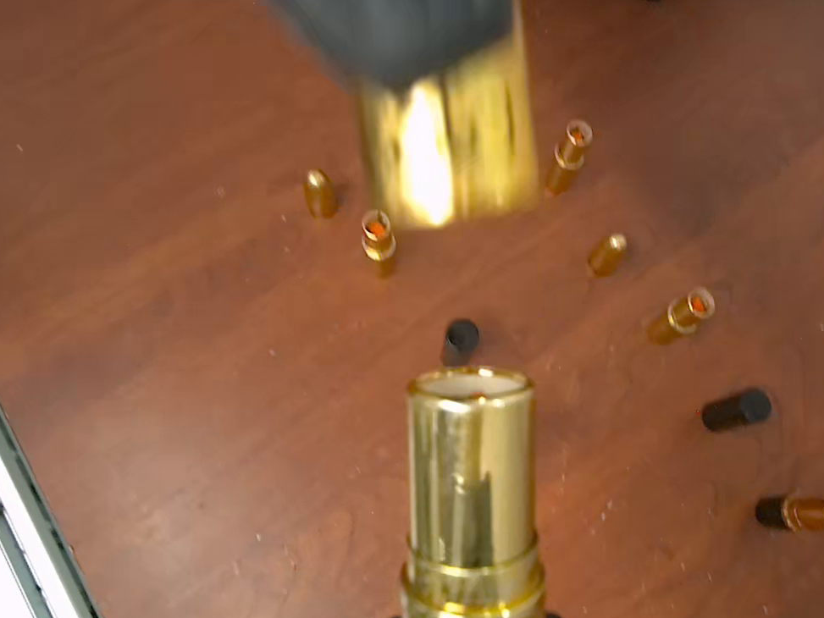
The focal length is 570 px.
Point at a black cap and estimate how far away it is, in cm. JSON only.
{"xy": [739, 410], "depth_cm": 34.1}
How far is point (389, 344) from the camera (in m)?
0.368
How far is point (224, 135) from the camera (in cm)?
39.4
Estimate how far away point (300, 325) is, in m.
0.365
